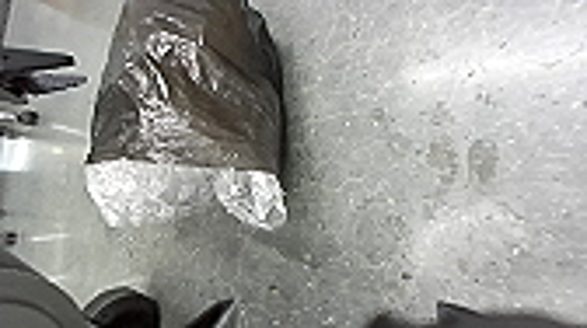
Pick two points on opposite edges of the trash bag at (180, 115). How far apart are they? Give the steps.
True size ≈ 22.9 cm
Edges: (96, 115), (281, 115)
Size in the image = 281 - 96 = 185 px
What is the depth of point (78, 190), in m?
0.97
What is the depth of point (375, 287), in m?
0.38
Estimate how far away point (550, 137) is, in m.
0.30
